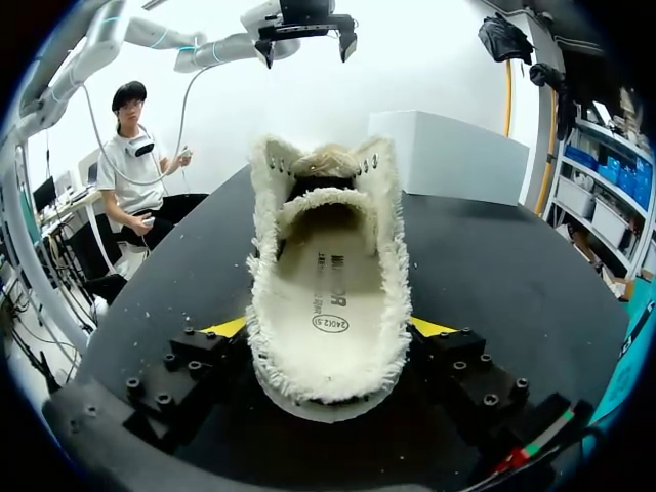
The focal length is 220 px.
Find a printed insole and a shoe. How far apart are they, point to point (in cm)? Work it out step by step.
Printed insole: pixel (328, 297), depth ~ 11.5 cm
Shoe: pixel (328, 237), depth ~ 16.6 cm
Difference in the image plane ~ 3.5 cm
Depth difference = 16.6 - 11.5 = 5.1 cm
Total distance = sqrt(difference in the image plane**2 + depth difference**2) = sqrt(3.5**2 + 5.1**2) = 6.2 cm
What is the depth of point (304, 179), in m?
0.181
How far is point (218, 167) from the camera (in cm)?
138.6
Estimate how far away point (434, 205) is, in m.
0.299
